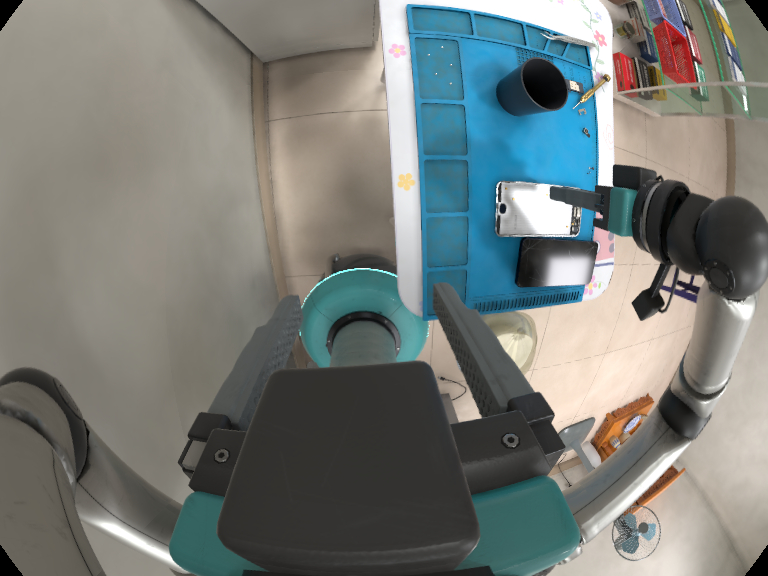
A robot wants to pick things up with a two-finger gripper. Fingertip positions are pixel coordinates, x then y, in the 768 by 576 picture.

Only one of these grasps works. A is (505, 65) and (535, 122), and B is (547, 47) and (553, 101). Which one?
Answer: A

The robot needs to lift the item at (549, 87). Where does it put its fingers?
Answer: [[513, 58], [549, 120]]

